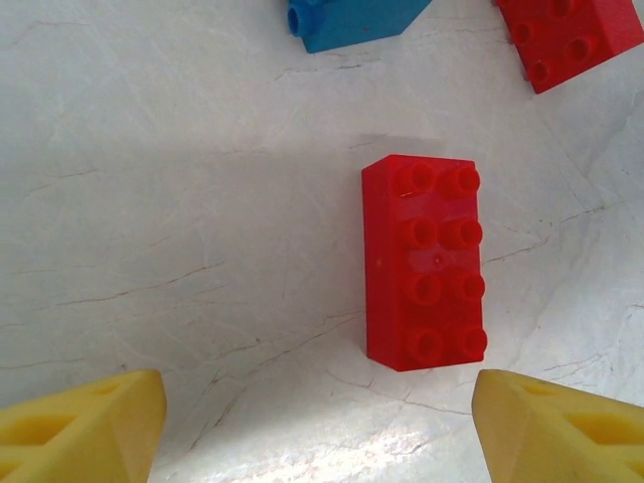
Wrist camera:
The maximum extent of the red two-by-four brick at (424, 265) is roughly 6.0 cm.
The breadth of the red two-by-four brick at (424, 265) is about 3.5 cm.
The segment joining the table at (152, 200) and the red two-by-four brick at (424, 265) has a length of 8.1 cm.
